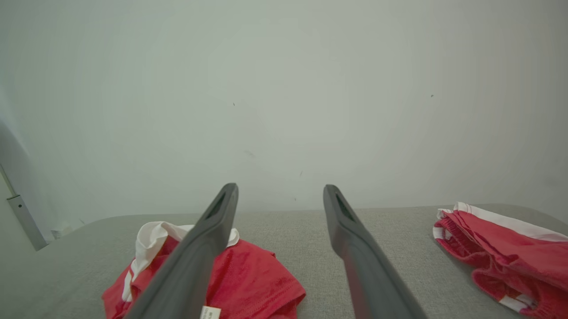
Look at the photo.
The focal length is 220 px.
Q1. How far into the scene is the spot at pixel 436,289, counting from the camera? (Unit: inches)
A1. Somewhere near 9.2 in.

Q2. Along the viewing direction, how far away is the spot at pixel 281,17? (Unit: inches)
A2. Roughly 22.8 in.

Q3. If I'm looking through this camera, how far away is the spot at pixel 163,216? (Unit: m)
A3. It's roughly 0.531 m from the lens.

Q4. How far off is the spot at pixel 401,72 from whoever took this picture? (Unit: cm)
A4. Around 56.2 cm.

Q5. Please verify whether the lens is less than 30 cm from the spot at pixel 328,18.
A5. No

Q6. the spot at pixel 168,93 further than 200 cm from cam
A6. No

